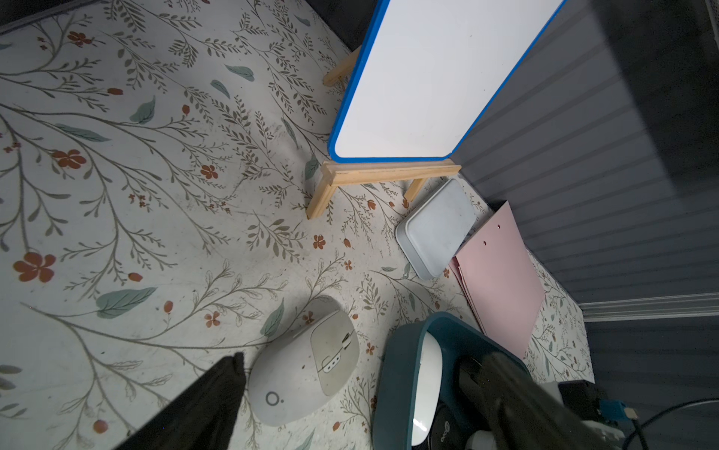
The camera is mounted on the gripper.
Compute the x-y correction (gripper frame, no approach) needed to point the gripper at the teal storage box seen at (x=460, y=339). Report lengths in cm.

right 13.7; down 19.3

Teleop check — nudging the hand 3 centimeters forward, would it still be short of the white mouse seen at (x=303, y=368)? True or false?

true

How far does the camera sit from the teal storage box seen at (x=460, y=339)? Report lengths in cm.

33.8

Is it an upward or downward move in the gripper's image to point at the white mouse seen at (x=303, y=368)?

down

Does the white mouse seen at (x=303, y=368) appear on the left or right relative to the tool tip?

left

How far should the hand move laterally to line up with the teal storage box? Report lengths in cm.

right 13.7

